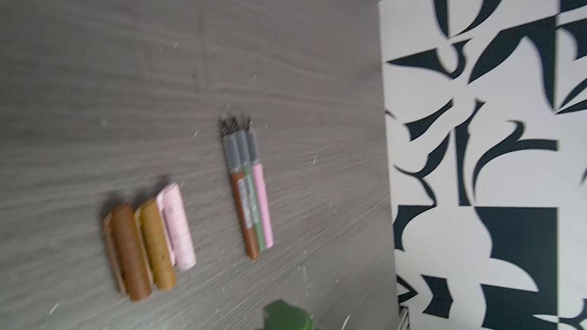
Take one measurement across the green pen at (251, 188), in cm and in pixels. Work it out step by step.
True size ≈ 12.1 cm
Opposite edges: (236, 118), (264, 248)
Size in the image = √((264 - 236)² + (248 - 118)²) = 133 px
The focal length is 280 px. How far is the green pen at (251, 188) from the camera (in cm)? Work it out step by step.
Distance from the camera = focal length × true size / size in the image = 280 × 12.1 / 133 = 25.5 cm
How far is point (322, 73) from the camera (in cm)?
40.3
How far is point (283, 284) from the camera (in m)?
0.318
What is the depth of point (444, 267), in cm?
67.2
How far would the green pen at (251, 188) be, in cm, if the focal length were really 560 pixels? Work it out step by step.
Distance from the camera = focal length × true size / size in the image = 560 × 12.1 / 133 = 50.9 cm
